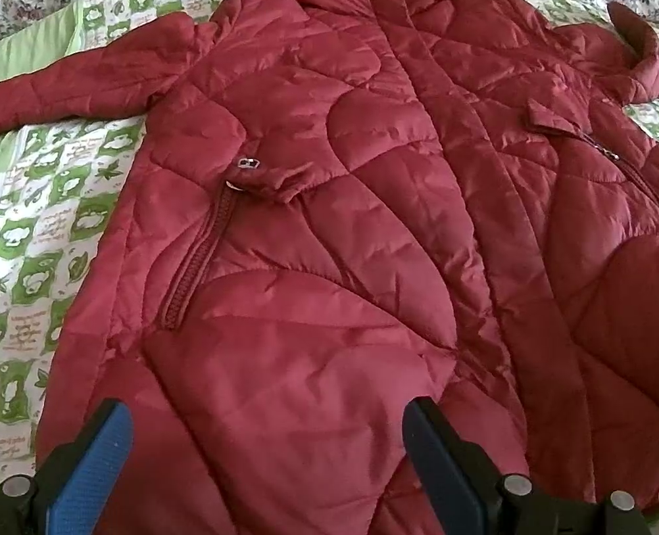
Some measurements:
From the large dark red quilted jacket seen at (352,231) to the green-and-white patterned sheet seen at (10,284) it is 255 mm.
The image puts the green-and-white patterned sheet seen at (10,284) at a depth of 240 mm.
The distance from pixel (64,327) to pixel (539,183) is 319 mm.
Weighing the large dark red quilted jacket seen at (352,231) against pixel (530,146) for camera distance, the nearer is the large dark red quilted jacket seen at (352,231).
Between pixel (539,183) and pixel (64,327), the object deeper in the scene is pixel (539,183).
